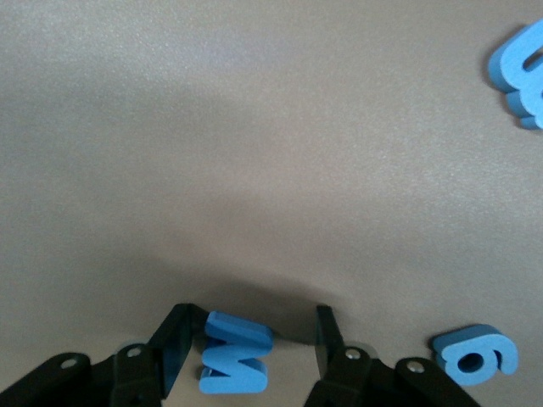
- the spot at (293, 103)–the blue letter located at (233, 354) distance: 0.113m
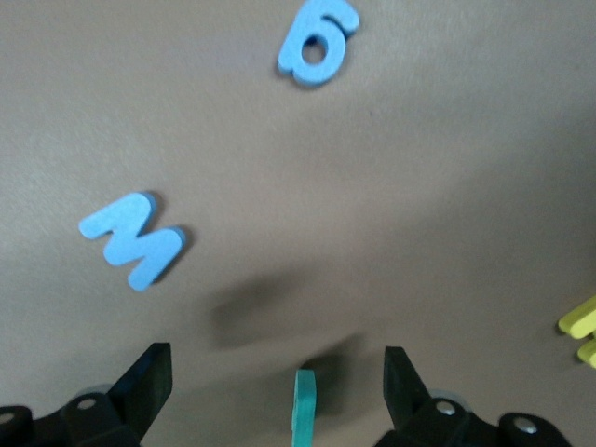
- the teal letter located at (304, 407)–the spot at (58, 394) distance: 0.119m
